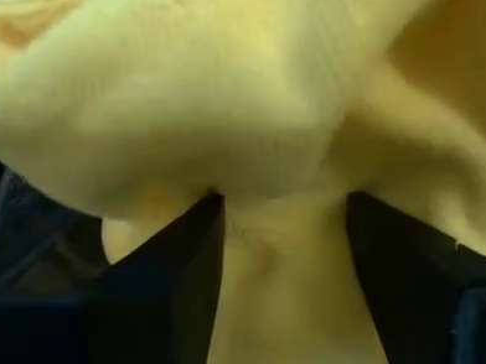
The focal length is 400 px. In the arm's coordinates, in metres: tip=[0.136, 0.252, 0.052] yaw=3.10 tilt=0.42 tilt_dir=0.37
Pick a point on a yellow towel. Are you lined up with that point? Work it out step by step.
Yellow towel: pixel (283, 227)
Where the gripper would land: (293, 210)
Error right in the image ≈ -0.002 m
Error up in the image ≈ -0.002 m
Image right, in the arm's axes = (cos(yaw), sin(yaw)) = (cos(3.10), sin(3.10)) = (-0.999, 0.042)
Image up, in the arm's axes = (-sin(yaw), cos(yaw)) = (-0.042, -0.999)
Move = error right * image right + error up * image up = -0.002 * (-0.999, 0.042) + (-0.002) * (-0.042, -0.999) = (0.002, 0.002) m
Target = tip + move = (0.136, 0.252) + (0.002, 0.002) = (0.138, 0.254) m
Distance to move = sqrt(0.002^2 + 0.002^2) = 0.003 m
Lined up (within 0.02 m)? 0.003 < 0.02, so yes
